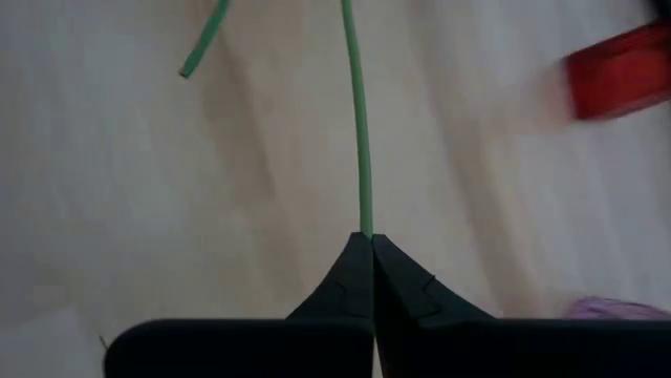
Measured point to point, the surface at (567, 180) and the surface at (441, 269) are 5.2 inches apart.
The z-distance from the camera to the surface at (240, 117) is 6.7 inches.
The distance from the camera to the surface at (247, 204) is 6.6 inches.
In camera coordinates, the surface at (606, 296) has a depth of 9.9 inches.
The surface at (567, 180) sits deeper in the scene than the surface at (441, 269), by 1.9 inches.
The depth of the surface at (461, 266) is 8.2 inches.
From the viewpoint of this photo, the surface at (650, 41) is 8.6 inches away.
